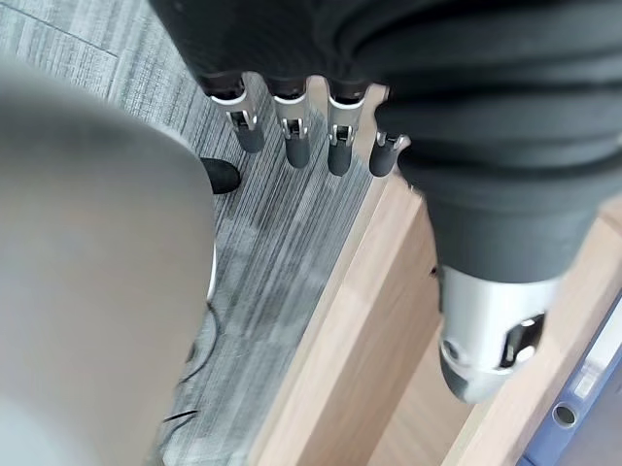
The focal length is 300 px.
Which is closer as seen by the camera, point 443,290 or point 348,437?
point 443,290

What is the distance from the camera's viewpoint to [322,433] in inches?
31.45

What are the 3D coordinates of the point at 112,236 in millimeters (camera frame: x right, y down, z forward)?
(-77, -5, 115)

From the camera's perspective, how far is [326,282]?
762 millimetres

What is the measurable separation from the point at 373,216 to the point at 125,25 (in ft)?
1.780

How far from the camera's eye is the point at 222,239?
2.100 feet

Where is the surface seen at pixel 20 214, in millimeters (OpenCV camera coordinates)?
(-92, -11, 95)

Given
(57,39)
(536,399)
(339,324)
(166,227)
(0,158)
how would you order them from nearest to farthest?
(0,158), (166,227), (536,399), (57,39), (339,324)

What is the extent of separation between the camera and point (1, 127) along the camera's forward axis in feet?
0.313

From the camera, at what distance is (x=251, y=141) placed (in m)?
0.159

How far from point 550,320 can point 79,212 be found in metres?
0.427

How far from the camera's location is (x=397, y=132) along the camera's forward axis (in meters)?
0.059

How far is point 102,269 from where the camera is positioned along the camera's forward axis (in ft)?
0.368

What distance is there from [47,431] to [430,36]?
152mm

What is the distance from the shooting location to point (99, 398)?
116mm

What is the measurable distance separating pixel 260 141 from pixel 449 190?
0.434 ft

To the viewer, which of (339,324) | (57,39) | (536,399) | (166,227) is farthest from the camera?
(339,324)

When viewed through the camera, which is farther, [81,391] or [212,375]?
[212,375]

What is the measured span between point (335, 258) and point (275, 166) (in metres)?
0.262

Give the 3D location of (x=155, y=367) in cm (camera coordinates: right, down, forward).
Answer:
(-7.0, 5.1, 13.1)

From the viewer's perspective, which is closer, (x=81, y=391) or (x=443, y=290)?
(x=443, y=290)

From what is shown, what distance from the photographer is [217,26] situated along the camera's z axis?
0.065 m

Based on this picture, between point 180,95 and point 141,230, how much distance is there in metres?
0.523
